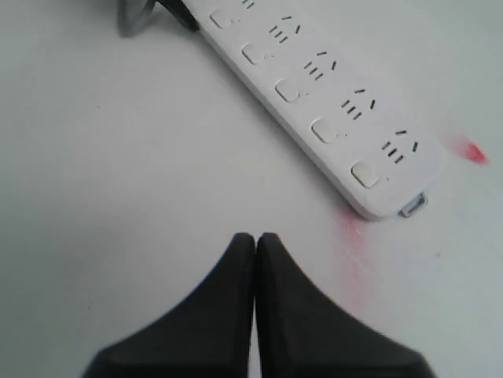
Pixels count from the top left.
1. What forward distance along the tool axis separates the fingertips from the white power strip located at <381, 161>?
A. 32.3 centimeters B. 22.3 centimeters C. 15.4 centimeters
C.
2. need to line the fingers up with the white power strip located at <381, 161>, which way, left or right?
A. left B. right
B.
